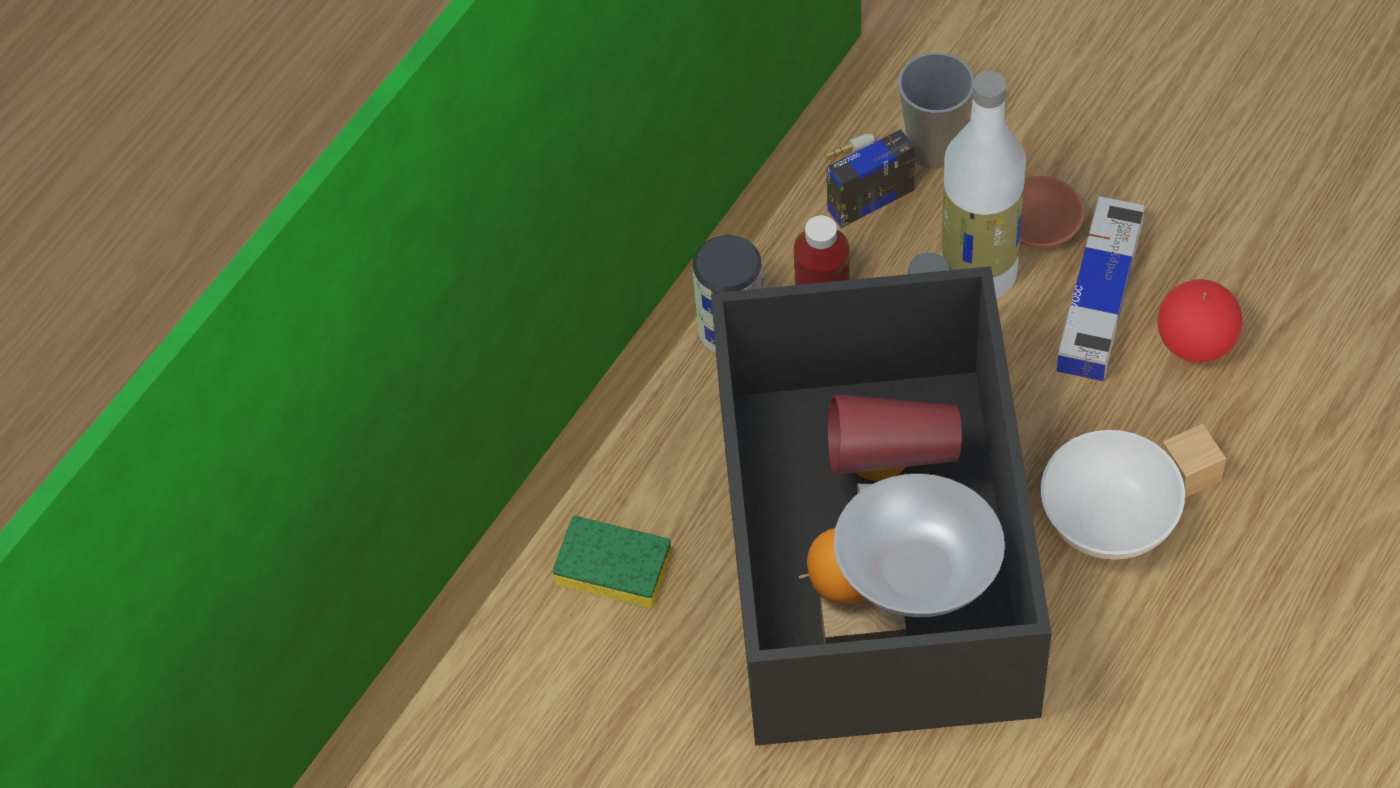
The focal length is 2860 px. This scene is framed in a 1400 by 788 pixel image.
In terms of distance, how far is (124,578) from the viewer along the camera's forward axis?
2699mm

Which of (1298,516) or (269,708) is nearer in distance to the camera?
(1298,516)

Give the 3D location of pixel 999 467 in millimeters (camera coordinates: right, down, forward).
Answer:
(276, 68, 2640)

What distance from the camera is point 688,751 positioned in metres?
2.586

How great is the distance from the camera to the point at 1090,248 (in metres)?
2.805

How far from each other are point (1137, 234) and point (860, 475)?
382mm

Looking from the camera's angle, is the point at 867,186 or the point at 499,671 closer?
the point at 499,671

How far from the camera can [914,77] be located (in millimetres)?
2865

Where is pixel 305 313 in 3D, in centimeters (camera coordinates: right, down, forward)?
(-38.3, -7.8, 277.7)

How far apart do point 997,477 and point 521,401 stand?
0.848m

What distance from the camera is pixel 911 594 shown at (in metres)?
2.526

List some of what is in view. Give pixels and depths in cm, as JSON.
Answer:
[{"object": "box", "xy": [870, 178], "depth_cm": 283.3}, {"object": "cup", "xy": [934, 103], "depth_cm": 290.5}]

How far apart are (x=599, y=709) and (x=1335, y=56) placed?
104.3 centimetres

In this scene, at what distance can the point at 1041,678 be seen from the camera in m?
2.515

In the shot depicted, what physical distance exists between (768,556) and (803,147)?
3.750 ft

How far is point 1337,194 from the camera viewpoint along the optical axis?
286.8 centimetres

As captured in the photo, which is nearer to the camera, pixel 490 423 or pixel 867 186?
pixel 867 186

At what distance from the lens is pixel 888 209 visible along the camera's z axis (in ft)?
9.470
